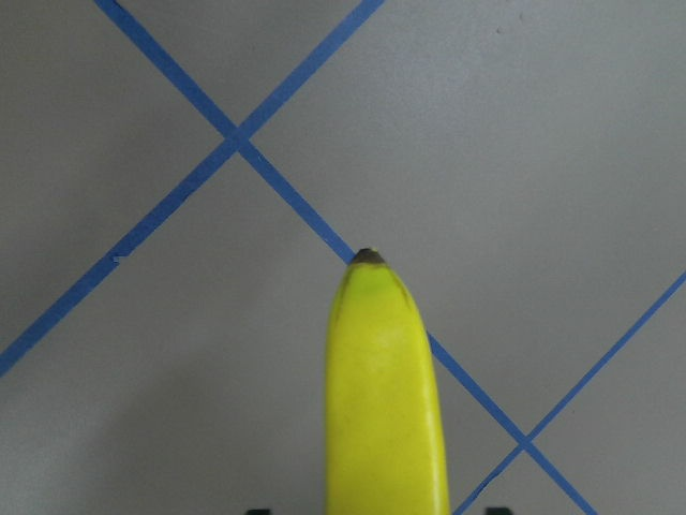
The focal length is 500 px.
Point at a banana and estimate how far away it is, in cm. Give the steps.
Position in the image: (384, 431)
Opposite edges: (326, 381), (434, 381)
Apparent span = 434 - 326 = 108 px
Real span ~ 3.4 cm
Distance from the camera = focal length * real span / apparent span = 500 * 3.4 / 108 = 15.7 cm
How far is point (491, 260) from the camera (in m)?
0.41
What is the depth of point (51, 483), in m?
0.34
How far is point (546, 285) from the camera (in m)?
0.44
